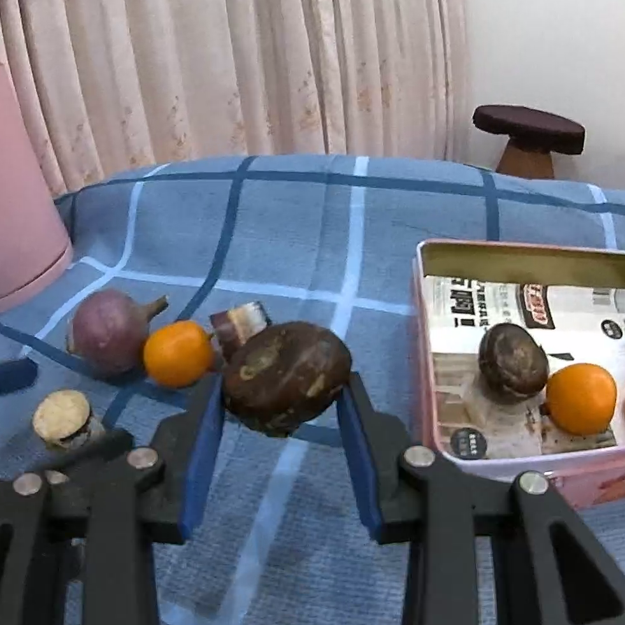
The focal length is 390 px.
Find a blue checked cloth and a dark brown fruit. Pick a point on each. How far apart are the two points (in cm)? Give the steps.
Blue checked cloth: at (280, 584), depth ≈ 11.8 cm
Dark brown fruit: at (287, 374), depth ≈ 10.5 cm
Offset across the image ≈ 9.1 cm
Depth offset = 11.8 − 10.5 = 1.3 cm
Straight-line distance = √(offset across the image² + depth offset²) = √(9.1² + 1.3²) = 9.2 cm
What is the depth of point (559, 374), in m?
0.152
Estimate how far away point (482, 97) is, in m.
2.017
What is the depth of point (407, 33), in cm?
157.6
